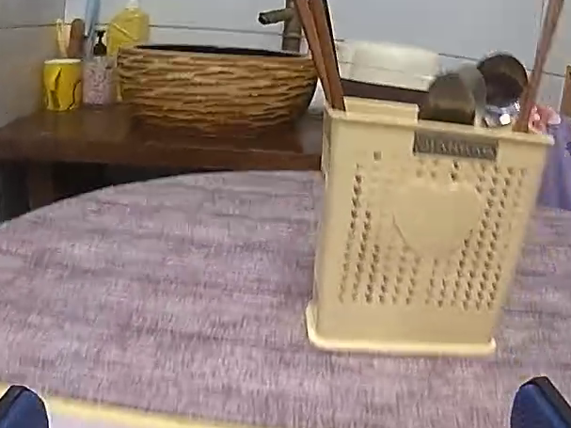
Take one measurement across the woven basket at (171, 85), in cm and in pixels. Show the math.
Real size ≈ 13.9 cm
Edge pixels: (212, 131), (218, 48)
Apparent size = √((218 - 212)² + (131 - 48)²) = 83 px
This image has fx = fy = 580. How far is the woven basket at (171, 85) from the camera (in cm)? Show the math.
Depth = focal length · real size / apparent size = 580 · 13.9 / 83 = 97.1 cm
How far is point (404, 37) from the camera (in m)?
1.328
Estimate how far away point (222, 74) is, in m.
0.911
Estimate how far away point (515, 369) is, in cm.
36.1
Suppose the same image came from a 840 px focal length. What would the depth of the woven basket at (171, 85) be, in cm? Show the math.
Depth = focal length · real size / apparent size = 840 · 13.9 / 83 = 140.7 cm
